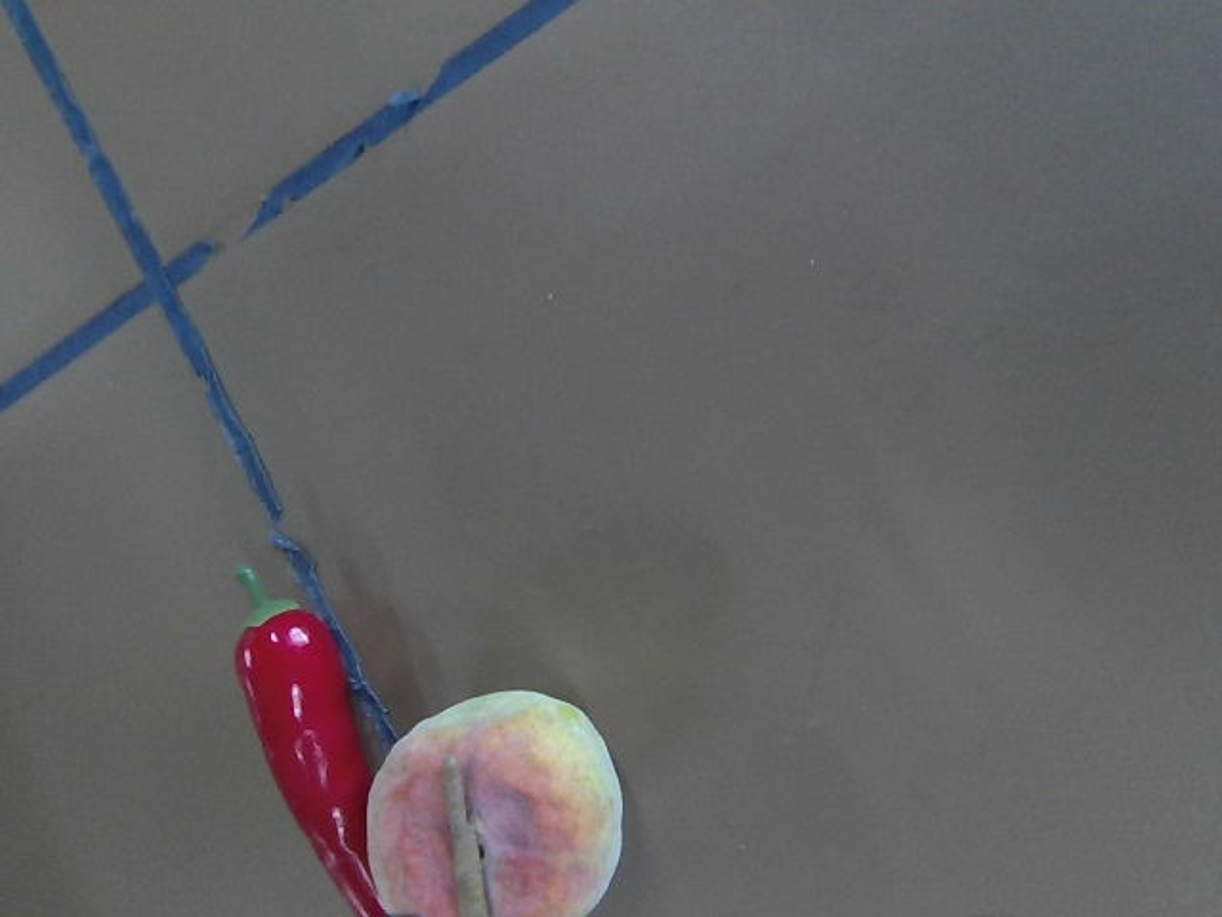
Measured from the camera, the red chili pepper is 31 cm away.
